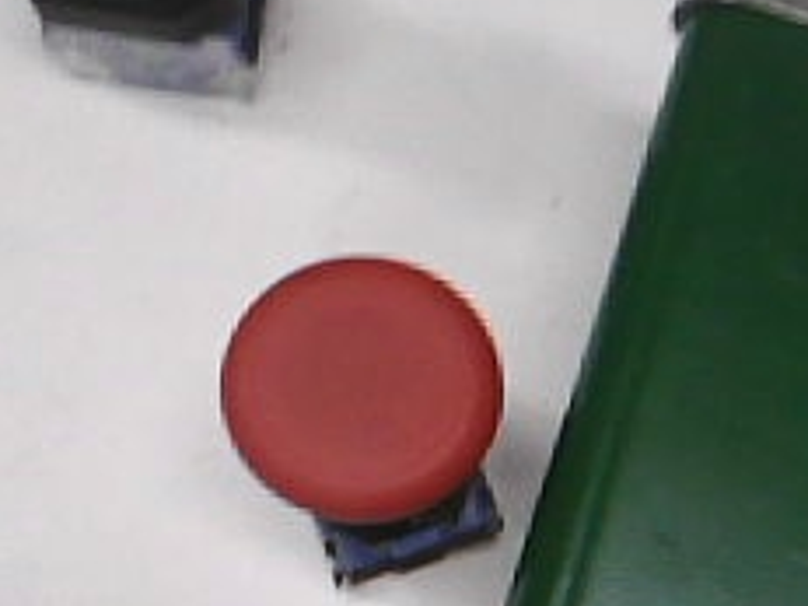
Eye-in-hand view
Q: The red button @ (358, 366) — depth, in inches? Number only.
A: 9.3
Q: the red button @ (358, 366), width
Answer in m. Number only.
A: 0.038
